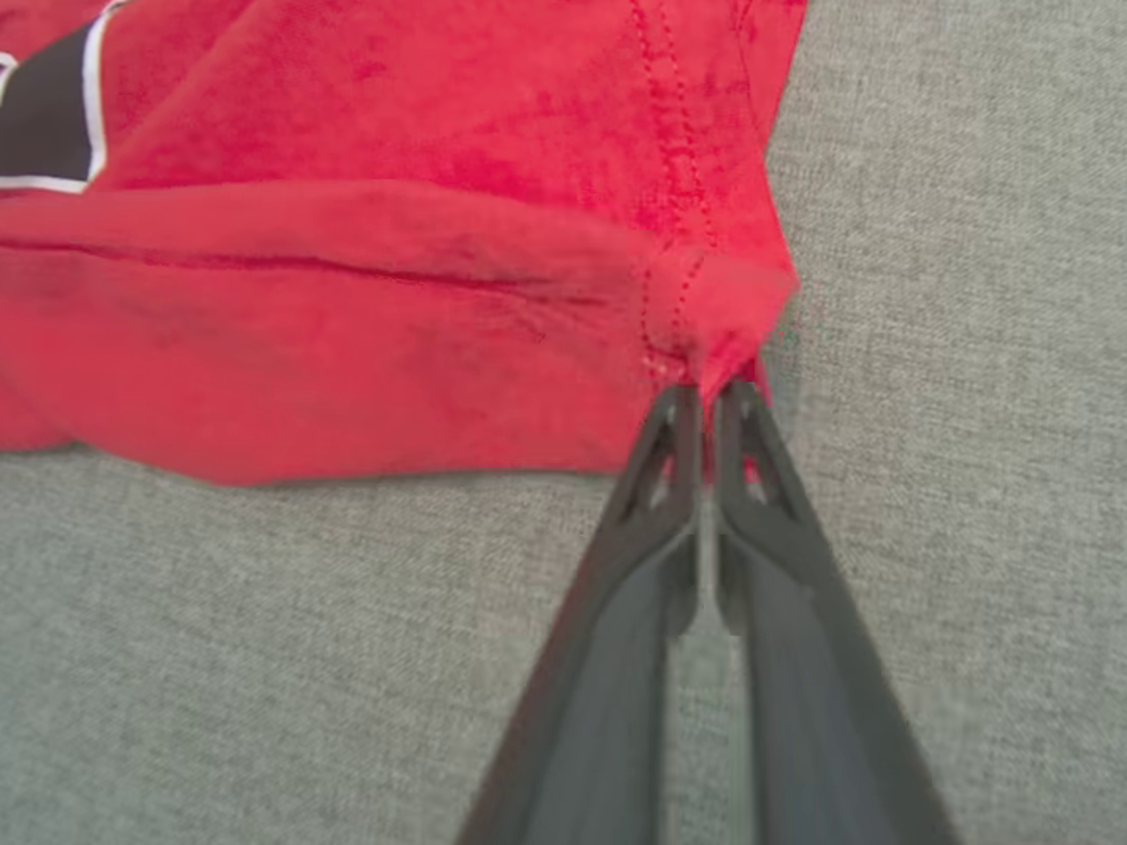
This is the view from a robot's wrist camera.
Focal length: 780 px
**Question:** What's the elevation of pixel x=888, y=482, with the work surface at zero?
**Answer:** about 0 millimetres

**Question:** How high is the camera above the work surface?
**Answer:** about 142 millimetres

